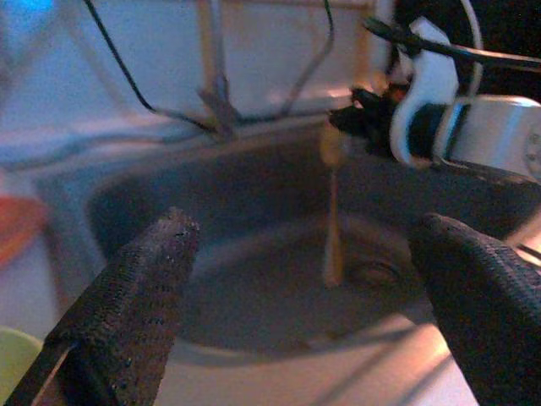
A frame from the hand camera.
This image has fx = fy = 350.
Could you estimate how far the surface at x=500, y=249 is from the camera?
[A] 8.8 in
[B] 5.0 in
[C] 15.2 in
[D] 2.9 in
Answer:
D
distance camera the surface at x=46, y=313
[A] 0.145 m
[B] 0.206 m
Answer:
B
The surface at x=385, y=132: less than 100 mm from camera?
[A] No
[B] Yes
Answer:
A
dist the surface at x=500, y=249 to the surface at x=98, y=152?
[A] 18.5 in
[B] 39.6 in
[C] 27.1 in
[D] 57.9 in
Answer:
A
